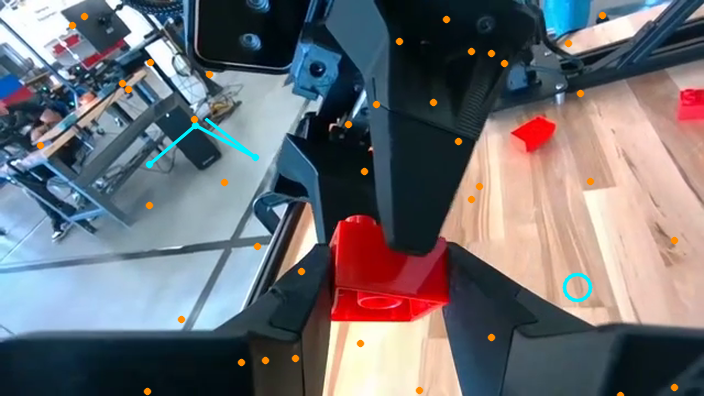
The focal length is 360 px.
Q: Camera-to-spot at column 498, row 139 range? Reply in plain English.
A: The distance from the camera to the spot at column 498, row 139 comes out to 52.7 centimetres.
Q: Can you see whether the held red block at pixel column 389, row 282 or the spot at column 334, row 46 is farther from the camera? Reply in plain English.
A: Of the held red block at pixel column 389, row 282 and the spot at column 334, row 46, the more distant from the viewpoint is the spot at column 334, row 46.
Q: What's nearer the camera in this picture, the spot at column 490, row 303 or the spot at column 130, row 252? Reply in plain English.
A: Of the spot at column 490, row 303 and the spot at column 130, row 252, the lower depth value goes to the spot at column 490, row 303.
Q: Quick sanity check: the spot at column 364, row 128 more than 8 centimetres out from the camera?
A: yep
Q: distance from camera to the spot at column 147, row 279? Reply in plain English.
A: The distance between the lens and the spot at column 147, row 279 is 244.6 centimetres.
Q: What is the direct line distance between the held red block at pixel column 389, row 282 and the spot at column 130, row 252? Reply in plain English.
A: Measured point to point, the held red block at pixel column 389, row 282 and the spot at column 130, row 252 are 332.1 centimetres apart.
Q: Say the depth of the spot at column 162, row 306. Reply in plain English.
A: The spot at column 162, row 306 has a depth from the camera of 215.5 centimetres.
